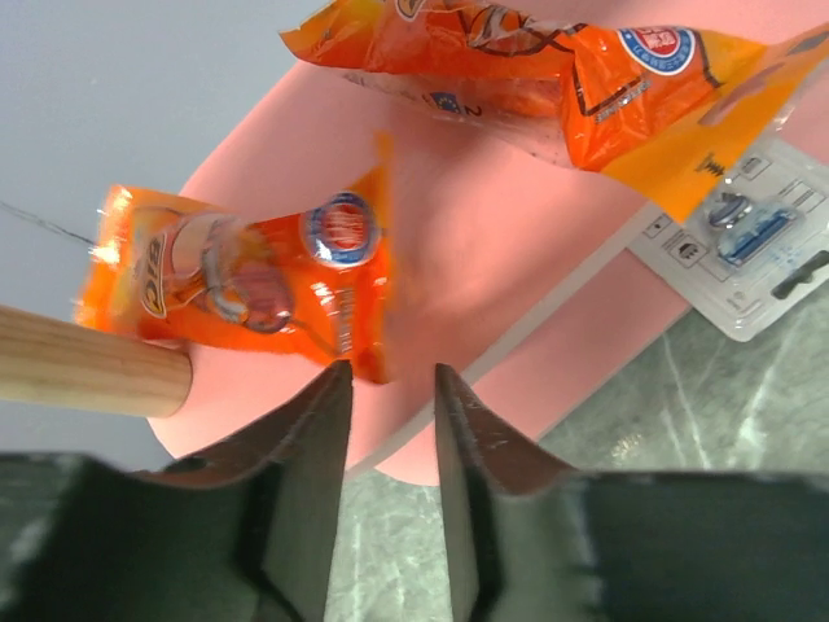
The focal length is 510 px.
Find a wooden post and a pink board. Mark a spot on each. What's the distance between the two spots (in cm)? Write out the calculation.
Wooden post: pixel (56, 363), depth ≈ 16.7 cm
Pink board: pixel (496, 223), depth ≈ 17.6 cm
Difference in the image plane ≈ 15.6 cm
Depth difference = 17.6 − 16.7 = 0.9 cm
Total distance = √(difference in the image plane² + depth difference²) = √(15.6² + 0.9²) = 15.6 cm
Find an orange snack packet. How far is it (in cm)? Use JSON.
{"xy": [298, 284], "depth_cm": 16.0}
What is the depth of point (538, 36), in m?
0.136
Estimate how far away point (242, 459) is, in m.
0.078
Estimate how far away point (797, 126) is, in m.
0.298
